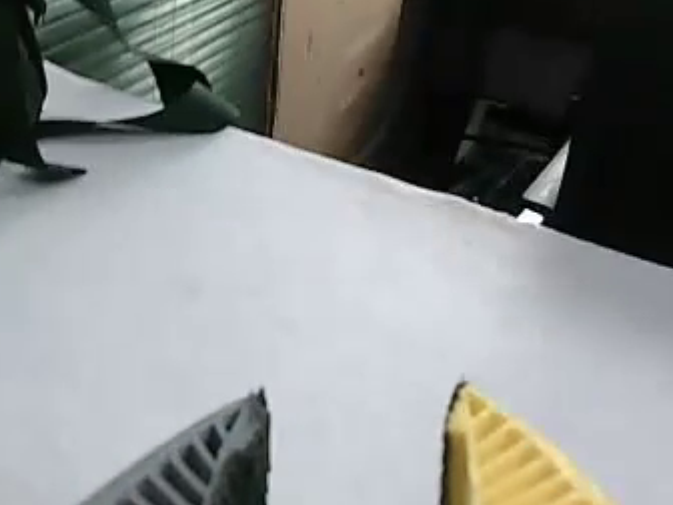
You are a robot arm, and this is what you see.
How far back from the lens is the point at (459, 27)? ~1620 mm
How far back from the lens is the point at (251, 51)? ~1029 mm
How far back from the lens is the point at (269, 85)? ~1094 mm
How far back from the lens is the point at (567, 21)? ~1557 mm
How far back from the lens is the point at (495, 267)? ~496 mm
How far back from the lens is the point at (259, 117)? ~1108 mm
